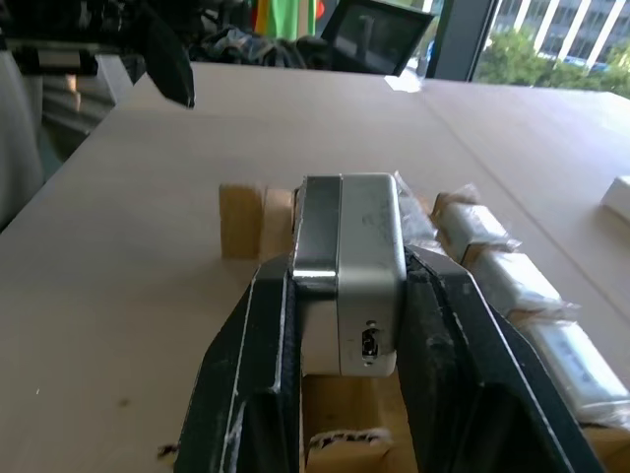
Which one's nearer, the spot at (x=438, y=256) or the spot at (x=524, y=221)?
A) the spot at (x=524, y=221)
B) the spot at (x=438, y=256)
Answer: B) the spot at (x=438, y=256)
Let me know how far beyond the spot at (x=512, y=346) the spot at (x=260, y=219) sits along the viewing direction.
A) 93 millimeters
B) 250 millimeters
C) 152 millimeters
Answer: C) 152 millimeters
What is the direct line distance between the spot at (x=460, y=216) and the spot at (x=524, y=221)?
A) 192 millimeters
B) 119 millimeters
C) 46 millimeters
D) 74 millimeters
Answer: B) 119 millimeters
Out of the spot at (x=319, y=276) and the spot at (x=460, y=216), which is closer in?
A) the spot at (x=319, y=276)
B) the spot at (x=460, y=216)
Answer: A) the spot at (x=319, y=276)
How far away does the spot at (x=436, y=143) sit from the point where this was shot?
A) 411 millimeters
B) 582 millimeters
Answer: A) 411 millimeters
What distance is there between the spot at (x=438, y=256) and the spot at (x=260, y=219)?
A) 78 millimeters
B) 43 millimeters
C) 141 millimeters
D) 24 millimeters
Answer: C) 141 millimeters
